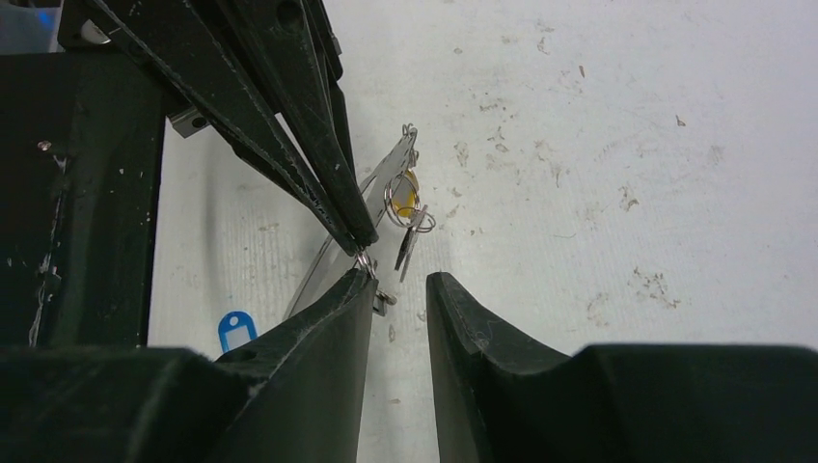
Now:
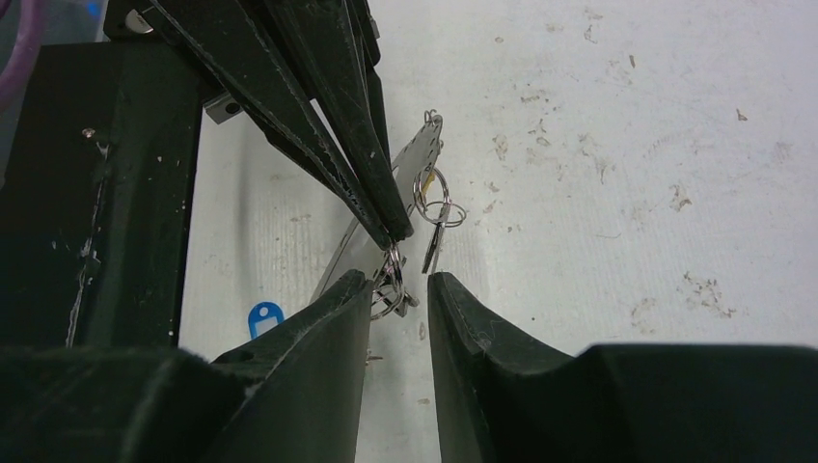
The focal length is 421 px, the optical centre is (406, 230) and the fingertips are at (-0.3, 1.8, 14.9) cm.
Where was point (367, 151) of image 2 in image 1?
[331, 164]
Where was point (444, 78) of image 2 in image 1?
[406, 88]
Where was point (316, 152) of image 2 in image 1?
[284, 166]
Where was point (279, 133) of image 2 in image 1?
[246, 147]
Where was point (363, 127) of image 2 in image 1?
[327, 141]
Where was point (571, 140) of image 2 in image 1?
[528, 146]
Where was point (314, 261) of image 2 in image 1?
[284, 269]
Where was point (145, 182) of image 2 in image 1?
[106, 195]
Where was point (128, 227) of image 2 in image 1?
[90, 241]
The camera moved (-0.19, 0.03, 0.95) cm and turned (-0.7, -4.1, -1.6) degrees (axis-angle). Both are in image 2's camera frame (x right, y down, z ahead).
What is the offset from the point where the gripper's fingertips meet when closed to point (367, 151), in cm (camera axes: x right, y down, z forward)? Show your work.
In image 1: (331, 164)
Lens distortion: small
Corrected for the turn = (331, 164) rotated by (0.7, 4.1, 1.6) degrees = (364, 158)
Disparity in y = 158 - 151 = 7 px, too small to triangulate
Depth ≈ 13.4 cm
Right of the camera = (x - centre x) * depth / focal length = (367 - 406) * 13.4 / 421 = -1.2 cm
Down from the camera = (y - centre y) * depth / focal length = (151 - 230) * 13.4 / 421 = -2.5 cm
Offset = (right, down, depth) - fingertips = (-1.2, -2.5, 13.4) - (-0.3, 1.8, 14.9) = (-0.9, -4.3, -1.5) cm
Between the fingers? no
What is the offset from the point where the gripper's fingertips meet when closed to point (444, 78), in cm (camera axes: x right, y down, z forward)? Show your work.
In image 1: (406, 88)
Lens distortion: small
Corrected for the turn = (406, 88) rotated by (0.7, 4.1, 1.6) degrees = (440, 82)
Disparity in x = 440 - 444 = -4 px, too small to triangulate
Depth ≈ 33.3 cm
Right of the camera = (x - centre x) * depth / focal length = (444 - 406) * 33.3 / 421 = 3.0 cm
Down from the camera = (y - centre y) * depth / focal length = (78 - 230) * 33.3 / 421 = -12.0 cm
Offset = (right, down, depth) - fingertips = (3.0, -12.0, 33.3) - (-0.3, 1.8, 14.9) = (3.3, -13.8, 18.4) cm
Between the fingers? no
